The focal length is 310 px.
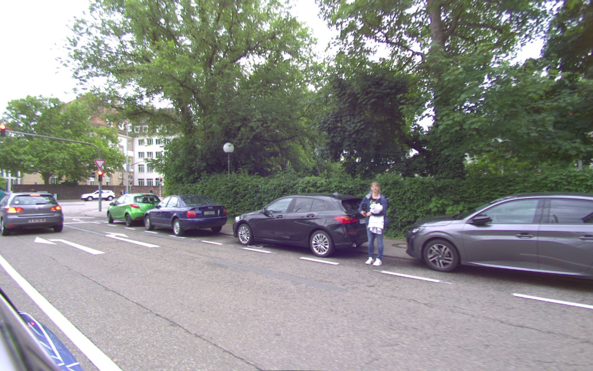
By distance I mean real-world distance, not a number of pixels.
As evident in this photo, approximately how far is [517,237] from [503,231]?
0.21 meters

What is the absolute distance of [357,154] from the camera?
11861 millimetres

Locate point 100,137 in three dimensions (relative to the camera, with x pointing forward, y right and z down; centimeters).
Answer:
(5379, -3348, -803)

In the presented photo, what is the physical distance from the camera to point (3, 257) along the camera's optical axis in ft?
23.0

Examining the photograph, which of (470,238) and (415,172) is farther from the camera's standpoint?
(415,172)

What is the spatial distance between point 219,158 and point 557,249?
1545 centimetres

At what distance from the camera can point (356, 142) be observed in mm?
10314

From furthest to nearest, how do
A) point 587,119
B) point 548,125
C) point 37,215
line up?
point 37,215 > point 587,119 > point 548,125

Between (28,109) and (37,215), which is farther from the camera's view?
(28,109)

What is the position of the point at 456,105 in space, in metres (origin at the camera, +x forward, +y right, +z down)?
(7.55, 4.04, -1.88)

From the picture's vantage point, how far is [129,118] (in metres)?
21.3

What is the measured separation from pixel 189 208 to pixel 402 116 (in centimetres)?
808

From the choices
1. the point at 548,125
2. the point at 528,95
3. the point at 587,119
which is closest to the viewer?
the point at 528,95

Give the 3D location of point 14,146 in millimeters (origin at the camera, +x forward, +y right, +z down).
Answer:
(43588, -39242, -5287)

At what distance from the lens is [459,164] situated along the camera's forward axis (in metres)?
10.2

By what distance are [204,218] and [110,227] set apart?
6263mm

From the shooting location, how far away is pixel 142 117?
69.5 feet

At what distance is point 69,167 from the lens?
44751 mm

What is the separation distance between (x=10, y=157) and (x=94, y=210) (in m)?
26.0

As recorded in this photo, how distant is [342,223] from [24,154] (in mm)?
52677

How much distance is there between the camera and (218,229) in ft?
37.5

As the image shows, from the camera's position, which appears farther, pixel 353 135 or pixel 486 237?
pixel 353 135

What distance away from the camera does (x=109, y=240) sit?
9.82 metres
